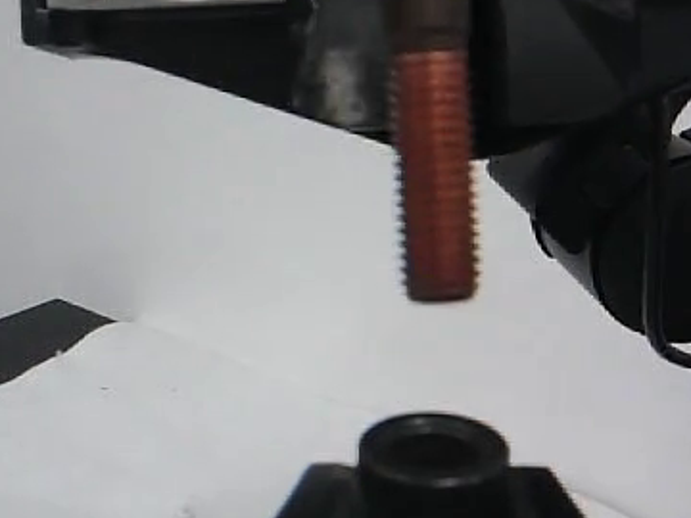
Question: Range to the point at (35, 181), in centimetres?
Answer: around 84.8 centimetres

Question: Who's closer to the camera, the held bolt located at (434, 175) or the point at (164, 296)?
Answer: the held bolt located at (434, 175)

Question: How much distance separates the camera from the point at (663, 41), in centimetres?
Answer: around 17.0 centimetres

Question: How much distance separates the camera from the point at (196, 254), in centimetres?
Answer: around 81.2 centimetres

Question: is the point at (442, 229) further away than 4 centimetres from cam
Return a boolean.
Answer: true

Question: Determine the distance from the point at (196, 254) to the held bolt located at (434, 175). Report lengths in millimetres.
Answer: around 722 millimetres

